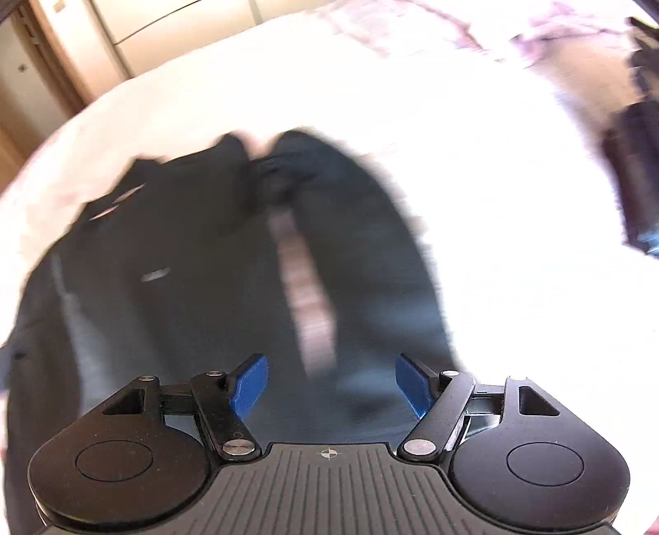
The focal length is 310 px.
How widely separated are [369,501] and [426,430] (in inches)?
1.06

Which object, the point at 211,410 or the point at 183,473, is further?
the point at 211,410

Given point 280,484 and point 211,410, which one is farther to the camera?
point 211,410

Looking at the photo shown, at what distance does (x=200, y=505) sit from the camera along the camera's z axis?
1.53 inches

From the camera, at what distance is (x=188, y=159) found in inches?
13.02

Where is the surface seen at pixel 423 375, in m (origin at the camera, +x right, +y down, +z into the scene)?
(0.030, 0.031, 0.098)

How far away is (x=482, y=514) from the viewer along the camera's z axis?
38mm

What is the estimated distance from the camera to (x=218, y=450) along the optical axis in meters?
0.055

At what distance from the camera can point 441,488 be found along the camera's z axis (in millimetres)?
44

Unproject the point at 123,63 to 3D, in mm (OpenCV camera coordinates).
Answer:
(-1361, -1441, 1216)

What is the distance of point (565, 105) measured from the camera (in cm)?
24.0

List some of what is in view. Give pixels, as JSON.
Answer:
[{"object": "sleeve", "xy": [362, 247]}, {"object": "dark sweater", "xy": [185, 288]}]

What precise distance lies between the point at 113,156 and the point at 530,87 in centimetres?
68.5

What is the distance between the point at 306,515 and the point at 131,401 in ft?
0.206

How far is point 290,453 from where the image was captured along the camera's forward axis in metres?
0.056

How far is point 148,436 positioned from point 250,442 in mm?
24

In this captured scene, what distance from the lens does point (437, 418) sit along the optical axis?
0.222 feet

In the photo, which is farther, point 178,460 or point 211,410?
point 211,410
